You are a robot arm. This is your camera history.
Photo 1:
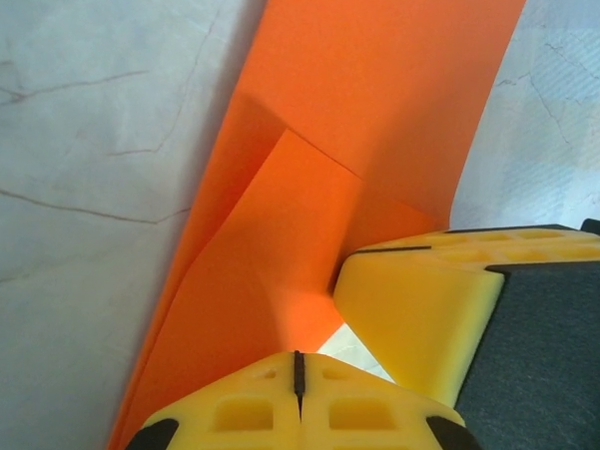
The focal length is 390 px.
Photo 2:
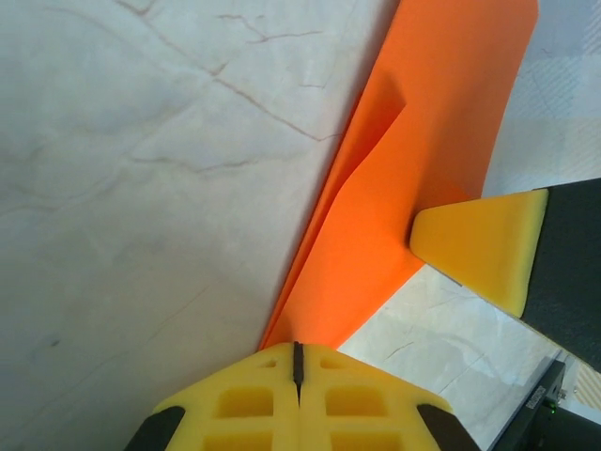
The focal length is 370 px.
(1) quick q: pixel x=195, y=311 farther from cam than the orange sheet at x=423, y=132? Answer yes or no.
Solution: No.
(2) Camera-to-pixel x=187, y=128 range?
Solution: 6.5 centimeters.
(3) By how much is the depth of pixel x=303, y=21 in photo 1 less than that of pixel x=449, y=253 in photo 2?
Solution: 3.8 centimeters.
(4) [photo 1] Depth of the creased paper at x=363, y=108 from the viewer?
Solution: 9.3 centimeters.
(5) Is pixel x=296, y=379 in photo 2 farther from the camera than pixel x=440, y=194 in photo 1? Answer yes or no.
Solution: No.
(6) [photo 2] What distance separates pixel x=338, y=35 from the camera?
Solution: 8.7 centimeters.
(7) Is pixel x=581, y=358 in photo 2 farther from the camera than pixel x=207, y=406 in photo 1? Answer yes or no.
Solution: Yes.
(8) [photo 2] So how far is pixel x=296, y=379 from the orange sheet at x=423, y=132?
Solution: 8.8 centimeters.
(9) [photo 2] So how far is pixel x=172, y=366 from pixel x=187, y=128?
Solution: 4.6 centimeters.
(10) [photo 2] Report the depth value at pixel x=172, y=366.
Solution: 7.2 centimeters.
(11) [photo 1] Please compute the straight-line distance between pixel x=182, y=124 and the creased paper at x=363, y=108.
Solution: 4.6 centimeters.
